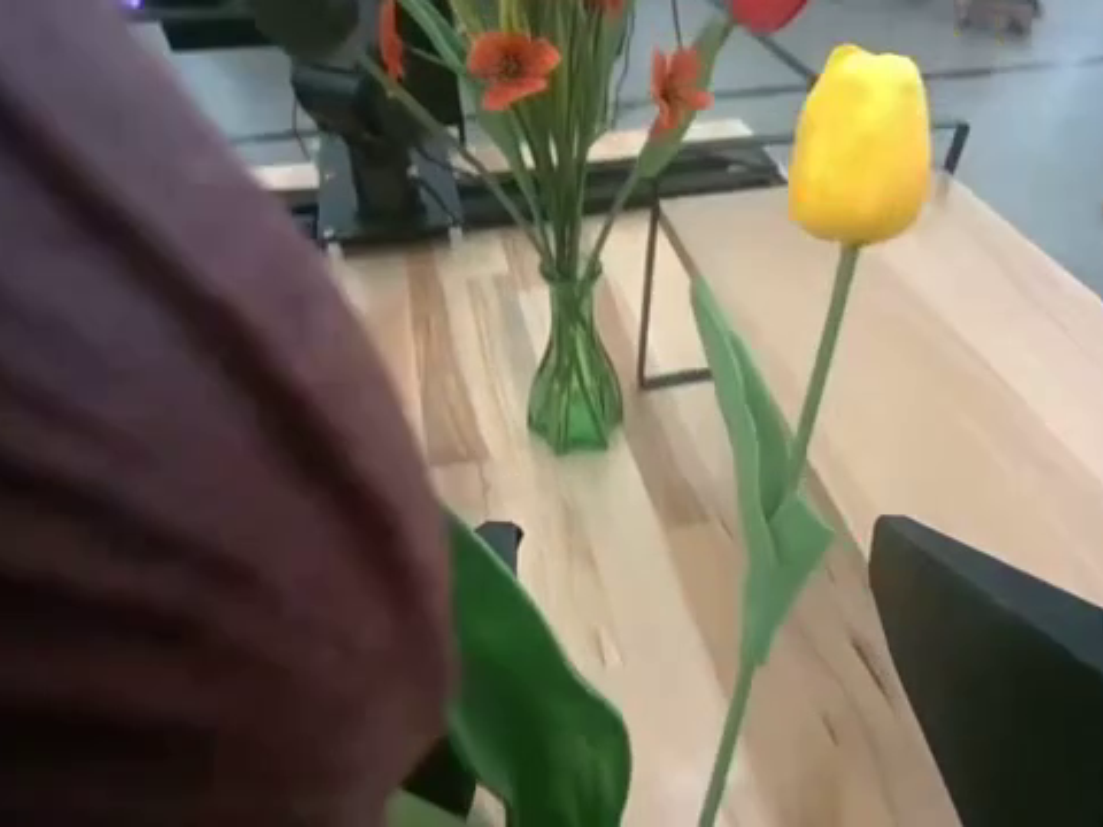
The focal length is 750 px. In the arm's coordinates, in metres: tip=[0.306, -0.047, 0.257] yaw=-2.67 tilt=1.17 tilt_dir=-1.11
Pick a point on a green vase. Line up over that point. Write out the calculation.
Green vase: pixel (573, 410)
Where the gripper would land: below the image
Error right in the image ≈ -0.035 m
Error up in the image ≈ 0.290 m
Image right, in the arm's axes = (cos(yaw), sin(yaw)) = (cos(-2.67), sin(-2.67)) = (-0.891, -0.454)
Image up, in the arm's axes = (-sin(yaw), cos(yaw)) = (0.454, -0.891)
Move = error right × image right + error up × image up = -0.035 × (-0.891, -0.454) + 0.290 × (0.454, -0.891) = (0.163, -0.242) m
Target = tip + move = (0.306, -0.047) + (0.163, -0.242) = (0.469, -0.289) m
Length of the move = √(0.163² + (-0.242)²) = 0.292 m
Lined up to begin with (within 0.02 m)? 0.292 ≥ 0.02, so no
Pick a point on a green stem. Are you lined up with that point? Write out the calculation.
Green stem: pixel (844, 288)
Where the gripper would land: below the image
Error right in the image ≈ 0.052 m
Error up in the image ≈ 0.113 m
Image right, in the arm's axes = (cos(yaw), sin(yaw)) = (cos(-2.67), sin(-2.67)) = (-0.891, -0.454)
Image up, in the arm's axes = (-sin(yaw), cos(yaw)) = (0.454, -0.891)
Move = error right × image right + error up × image up = 0.052 × (-0.891, -0.454) + 0.113 × (0.454, -0.891) = (0.005, -0.124) m
Target = tip + move = (0.306, -0.047) + (0.005, -0.124) = (0.311, -0.171) m
Length of the move = √(0.005² + (-0.124)²) = 0.124 m
Lined up (within 0.02 m)? 0.124 ≥ 0.02, so no
